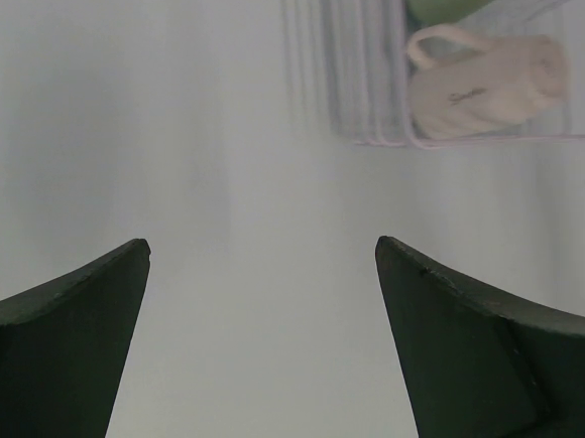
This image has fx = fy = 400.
**Question:** How far should you strafe to line up with the rack at pixel <344, 12> in centimeters?
**Answer:** 8.4cm right to line up with the rack at pixel <344, 12>.

**Question:** Could you estimate how far the mug at pixel <487, 88> is from the fingertips of the gripper in centimeters?
**Answer:** The fingertips are 29.0cm from the mug at pixel <487, 88>.

**Question:** What distance along the pointing axis separates the jaws from the rack at pixel <344, 12> in centimeters?
**Answer:** The rack at pixel <344, 12> is 32.4cm ahead.

